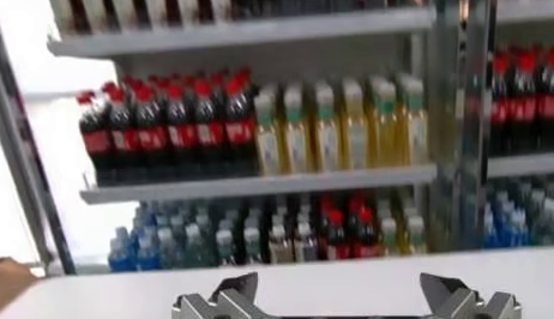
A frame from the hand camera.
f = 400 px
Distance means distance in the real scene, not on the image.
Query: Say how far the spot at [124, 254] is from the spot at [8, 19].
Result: 44 inches
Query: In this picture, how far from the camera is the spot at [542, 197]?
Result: 39 inches
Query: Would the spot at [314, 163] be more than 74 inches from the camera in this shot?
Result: no
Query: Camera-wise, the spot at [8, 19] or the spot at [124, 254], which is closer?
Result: the spot at [124, 254]
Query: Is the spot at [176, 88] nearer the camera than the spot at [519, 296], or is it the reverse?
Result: the spot at [519, 296]
